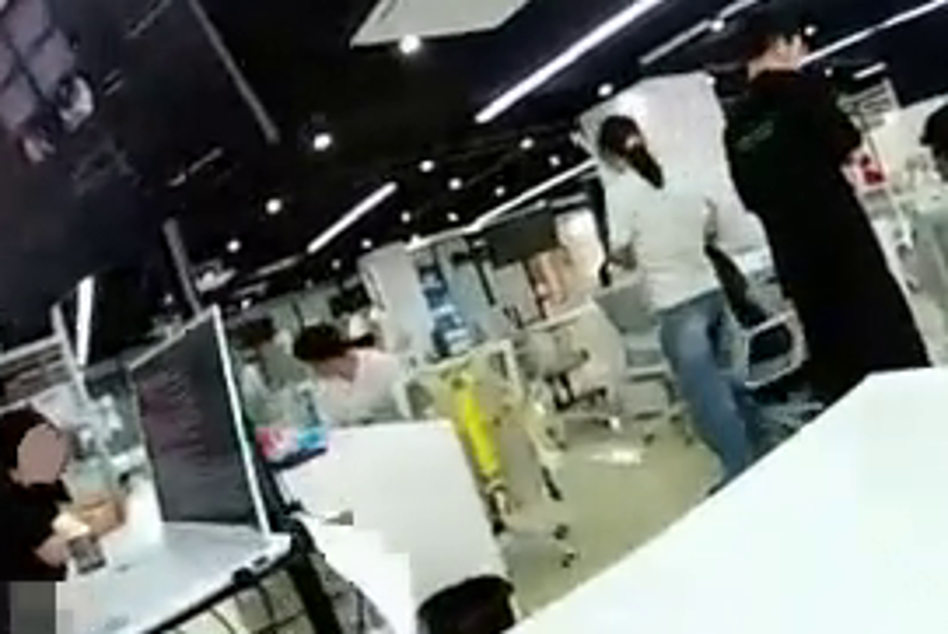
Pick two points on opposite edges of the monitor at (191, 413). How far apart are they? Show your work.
True span ≈ 21.5 cm
Opposite edges: (174, 338), (218, 522)
Apparent span = sqrt((218 - 174)^2 + (522 - 338)^2) = 189 px
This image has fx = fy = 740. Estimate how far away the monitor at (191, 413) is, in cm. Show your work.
Depth = focal length * true span / apparent span = 740 * 21.5 / 189 = 84.2 cm
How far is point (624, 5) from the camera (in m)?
4.157
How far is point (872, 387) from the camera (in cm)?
92.8
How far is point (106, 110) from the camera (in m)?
0.676
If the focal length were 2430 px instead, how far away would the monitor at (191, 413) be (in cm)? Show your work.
Depth = focal length * true span / apparent span = 2430 * 21.5 / 189 = 276.4 cm
